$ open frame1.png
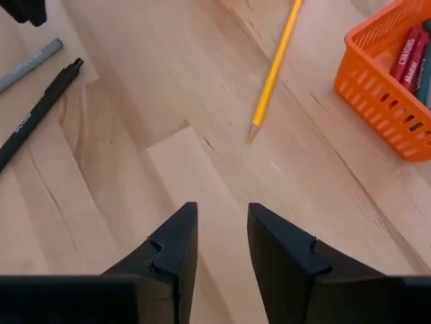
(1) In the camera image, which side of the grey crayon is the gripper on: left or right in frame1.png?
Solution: right
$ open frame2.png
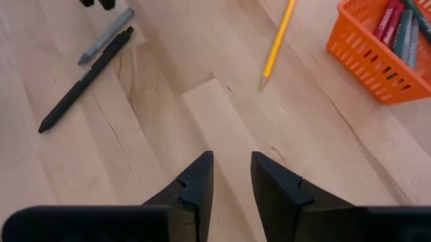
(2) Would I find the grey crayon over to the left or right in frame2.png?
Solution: left
